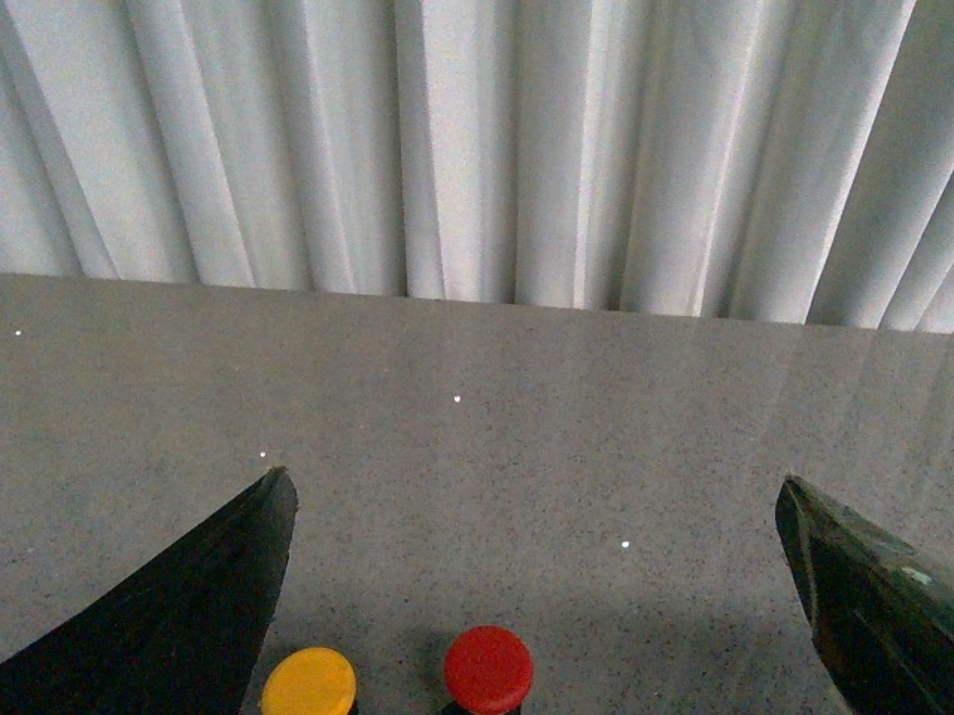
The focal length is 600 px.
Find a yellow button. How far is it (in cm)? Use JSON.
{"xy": [313, 684], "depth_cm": 24.9}
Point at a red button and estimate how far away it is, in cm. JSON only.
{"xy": [488, 663], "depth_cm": 25.3}
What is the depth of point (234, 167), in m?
0.668
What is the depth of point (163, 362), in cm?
61.6
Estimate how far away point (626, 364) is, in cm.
61.7
